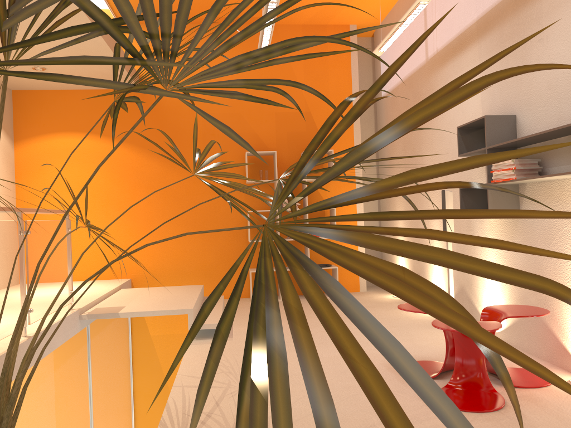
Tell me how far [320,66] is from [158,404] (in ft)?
17.2

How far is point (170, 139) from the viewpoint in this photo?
99.7 inches

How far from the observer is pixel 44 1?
975 millimetres

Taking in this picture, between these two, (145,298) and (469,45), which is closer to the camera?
(469,45)

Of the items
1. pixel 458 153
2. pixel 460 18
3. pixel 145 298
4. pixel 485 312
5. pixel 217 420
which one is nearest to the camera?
pixel 217 420

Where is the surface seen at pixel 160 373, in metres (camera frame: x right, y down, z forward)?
(-1.72, 2.19, 6.79)

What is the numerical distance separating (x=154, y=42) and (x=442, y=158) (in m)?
4.52

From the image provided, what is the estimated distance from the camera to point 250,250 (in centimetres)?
694

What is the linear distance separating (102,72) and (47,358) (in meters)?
3.59

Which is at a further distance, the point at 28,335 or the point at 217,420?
the point at 28,335

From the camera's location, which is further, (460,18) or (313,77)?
(313,77)

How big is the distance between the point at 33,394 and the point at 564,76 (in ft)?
14.0

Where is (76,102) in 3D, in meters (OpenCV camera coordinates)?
(-2.83, -1.51, 6.71)

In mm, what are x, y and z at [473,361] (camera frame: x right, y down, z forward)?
(1170, 923, 3083)

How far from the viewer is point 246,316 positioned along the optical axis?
5612 millimetres

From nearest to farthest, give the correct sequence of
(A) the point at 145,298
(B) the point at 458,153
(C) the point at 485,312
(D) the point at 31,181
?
1. (C) the point at 485,312
2. (B) the point at 458,153
3. (A) the point at 145,298
4. (D) the point at 31,181

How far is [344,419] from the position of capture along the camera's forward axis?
2701 millimetres

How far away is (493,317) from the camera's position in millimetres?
3254

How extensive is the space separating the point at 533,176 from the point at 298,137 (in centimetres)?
396

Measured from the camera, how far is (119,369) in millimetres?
6096

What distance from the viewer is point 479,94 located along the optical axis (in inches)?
173

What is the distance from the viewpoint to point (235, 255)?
692 centimetres

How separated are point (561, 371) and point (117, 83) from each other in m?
3.45
